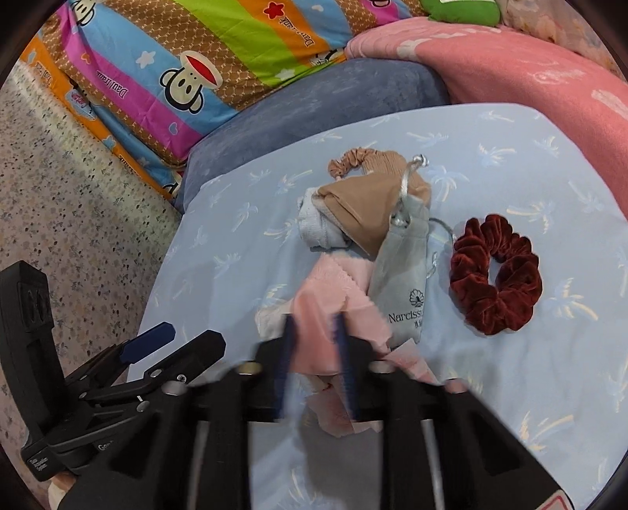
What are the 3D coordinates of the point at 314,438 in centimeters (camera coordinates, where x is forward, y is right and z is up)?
(13.9, -0.1, -12.3)

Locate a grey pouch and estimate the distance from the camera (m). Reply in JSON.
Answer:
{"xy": [404, 275], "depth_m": 0.149}

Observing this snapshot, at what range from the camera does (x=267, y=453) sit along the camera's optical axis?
0.14 m

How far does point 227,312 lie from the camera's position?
0.24m

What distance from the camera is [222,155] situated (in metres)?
0.49

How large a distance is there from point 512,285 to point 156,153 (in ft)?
3.07

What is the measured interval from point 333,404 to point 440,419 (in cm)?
8.6

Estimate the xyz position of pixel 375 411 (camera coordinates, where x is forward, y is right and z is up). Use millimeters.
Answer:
(66, 19, -47)

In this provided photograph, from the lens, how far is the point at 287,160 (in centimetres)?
34.5

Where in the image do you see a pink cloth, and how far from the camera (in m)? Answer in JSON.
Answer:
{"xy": [333, 298], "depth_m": 0.123}

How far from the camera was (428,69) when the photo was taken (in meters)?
0.41

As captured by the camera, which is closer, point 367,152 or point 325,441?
point 325,441

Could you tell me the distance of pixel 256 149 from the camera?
1.505 feet

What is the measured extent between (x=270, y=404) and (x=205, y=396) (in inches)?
0.98

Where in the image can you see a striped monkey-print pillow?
(196, 59)

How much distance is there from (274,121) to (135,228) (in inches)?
21.63

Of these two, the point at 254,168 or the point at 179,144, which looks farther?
the point at 179,144

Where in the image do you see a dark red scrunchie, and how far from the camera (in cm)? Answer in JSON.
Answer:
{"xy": [496, 275], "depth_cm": 14.0}

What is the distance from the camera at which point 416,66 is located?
16.31 inches

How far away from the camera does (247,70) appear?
1.883ft

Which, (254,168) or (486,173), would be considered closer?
(486,173)

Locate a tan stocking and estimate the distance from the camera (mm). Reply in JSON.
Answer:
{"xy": [361, 212], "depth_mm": 161}
